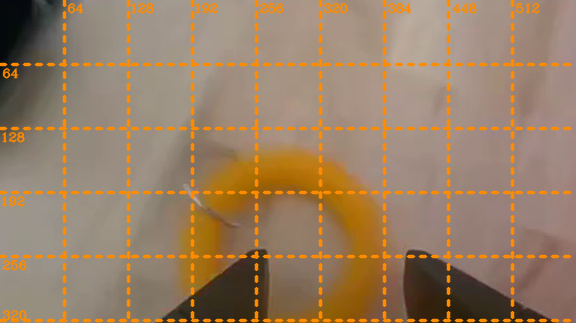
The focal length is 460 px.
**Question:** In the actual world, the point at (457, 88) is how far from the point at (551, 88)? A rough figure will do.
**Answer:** Approximately 3 cm.

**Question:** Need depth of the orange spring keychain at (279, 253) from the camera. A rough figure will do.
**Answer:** It's 12 cm away.

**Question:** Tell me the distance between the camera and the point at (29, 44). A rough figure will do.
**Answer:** About 13 cm.

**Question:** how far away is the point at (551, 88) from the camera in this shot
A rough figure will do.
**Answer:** Somewhere near 13 cm.

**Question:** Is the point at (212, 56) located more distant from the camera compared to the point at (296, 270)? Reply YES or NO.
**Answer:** YES

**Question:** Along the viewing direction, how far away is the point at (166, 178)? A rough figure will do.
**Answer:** About 13 cm.

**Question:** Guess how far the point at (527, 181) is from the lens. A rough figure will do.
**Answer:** Somewhere near 12 cm.

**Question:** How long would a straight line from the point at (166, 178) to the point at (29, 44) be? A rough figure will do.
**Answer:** It's about 5 cm.

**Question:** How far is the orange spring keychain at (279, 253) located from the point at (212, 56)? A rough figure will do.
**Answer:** roughly 6 cm

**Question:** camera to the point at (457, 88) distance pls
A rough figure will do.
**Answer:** It's 13 cm away.

